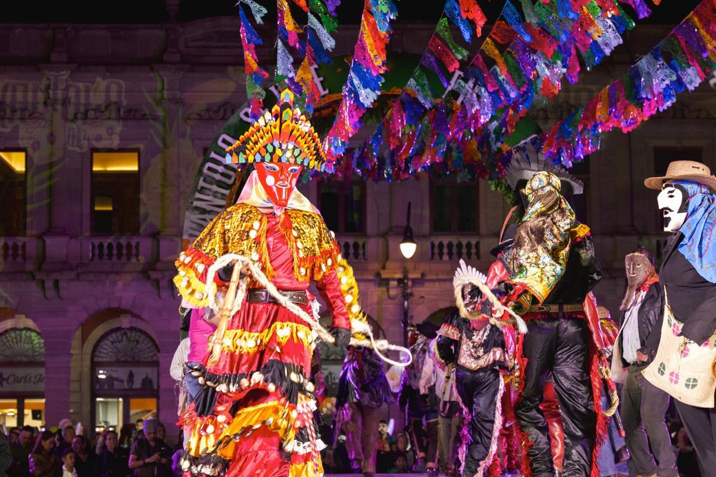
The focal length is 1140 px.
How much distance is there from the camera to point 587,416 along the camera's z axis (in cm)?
713

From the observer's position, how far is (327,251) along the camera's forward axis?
7.18 m

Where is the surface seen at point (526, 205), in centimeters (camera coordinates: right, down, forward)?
(114, -23, 774)

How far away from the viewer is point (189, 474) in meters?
6.71

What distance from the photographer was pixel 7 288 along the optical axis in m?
28.2

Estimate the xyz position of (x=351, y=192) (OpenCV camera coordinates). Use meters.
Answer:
(-0.16, -1.17, 29.31)

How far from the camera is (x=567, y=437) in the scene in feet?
23.5

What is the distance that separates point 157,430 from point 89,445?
1.10 metres

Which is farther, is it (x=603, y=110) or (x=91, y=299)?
(x=91, y=299)

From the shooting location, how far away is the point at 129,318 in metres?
29.2

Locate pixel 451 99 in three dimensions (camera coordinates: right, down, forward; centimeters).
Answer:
(102, -153, 1263)

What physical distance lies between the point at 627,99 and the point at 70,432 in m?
10.6

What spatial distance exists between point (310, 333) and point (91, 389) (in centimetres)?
2318

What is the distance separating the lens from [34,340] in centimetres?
2935

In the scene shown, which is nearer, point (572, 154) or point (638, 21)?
point (572, 154)

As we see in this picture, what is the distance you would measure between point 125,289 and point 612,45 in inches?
781

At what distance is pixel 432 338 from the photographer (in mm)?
15133

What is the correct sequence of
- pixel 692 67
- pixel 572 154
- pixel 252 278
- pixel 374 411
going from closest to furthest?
pixel 252 278, pixel 692 67, pixel 572 154, pixel 374 411

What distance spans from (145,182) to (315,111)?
52.1 feet

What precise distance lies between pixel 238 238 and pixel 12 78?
23.6 m

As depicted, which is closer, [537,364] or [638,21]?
[537,364]

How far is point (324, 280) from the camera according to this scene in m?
7.21

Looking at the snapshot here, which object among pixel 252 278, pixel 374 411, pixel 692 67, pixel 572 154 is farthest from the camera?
pixel 374 411
